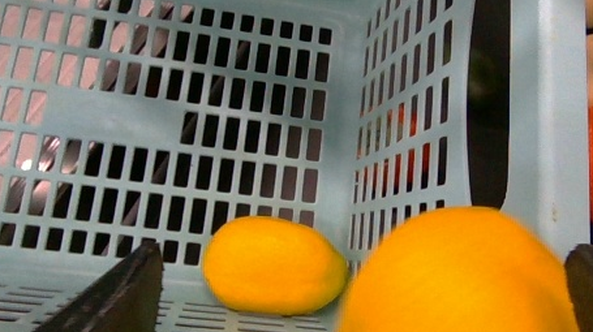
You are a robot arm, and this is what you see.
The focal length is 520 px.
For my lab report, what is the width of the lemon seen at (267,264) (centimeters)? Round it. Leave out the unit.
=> 5
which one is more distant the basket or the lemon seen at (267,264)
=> basket
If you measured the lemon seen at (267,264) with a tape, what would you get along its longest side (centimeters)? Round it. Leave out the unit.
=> 8
